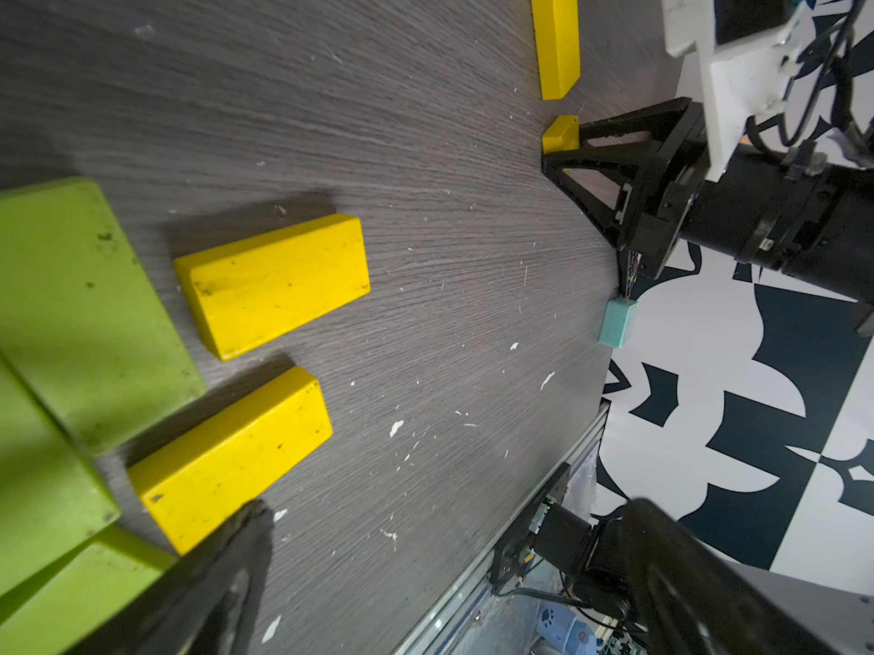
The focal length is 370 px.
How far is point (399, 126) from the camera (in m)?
0.16
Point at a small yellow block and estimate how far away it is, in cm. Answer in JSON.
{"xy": [218, 467], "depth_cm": 12.2}
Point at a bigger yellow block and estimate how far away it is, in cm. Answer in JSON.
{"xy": [556, 25], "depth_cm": 21.4}
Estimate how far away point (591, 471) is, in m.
0.70
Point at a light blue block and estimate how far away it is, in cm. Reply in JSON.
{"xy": [618, 308], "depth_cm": 51.1}
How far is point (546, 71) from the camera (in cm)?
23.3
